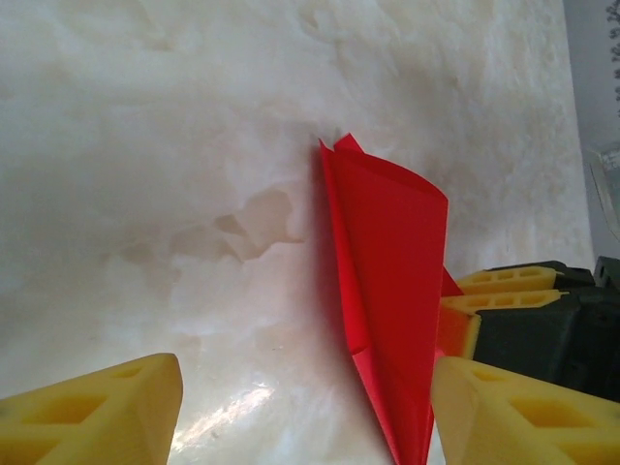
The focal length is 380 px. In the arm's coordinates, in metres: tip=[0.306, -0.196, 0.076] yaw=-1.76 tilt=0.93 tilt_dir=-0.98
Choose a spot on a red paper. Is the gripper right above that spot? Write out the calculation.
Red paper: at (388, 212)
Spot straight below the gripper: (189, 347)
Gap right in the picture ≈ 0.064 m
Gap up in the picture ≈ 0.054 m
Picture right, in the arm's axes = (cos(yaw), sin(yaw)) = (cos(-1.76), sin(-1.76)) = (-0.188, -0.982)
Picture up, in the arm's axes = (-sin(yaw), cos(yaw)) = (0.982, -0.188)
Move = gap right × picture right + gap up × picture up = 0.064 × (-0.188, -0.982) + 0.054 × (0.982, -0.188) = (0.041, -0.073) m
Target = tip + move = (0.306, -0.196) + (0.041, -0.073) = (0.347, -0.269) m
Length of the move = √(0.041² + (-0.073)²) = 0.084 m
Lined up (within 0.02 m)? 0.084 ≥ 0.02, so no
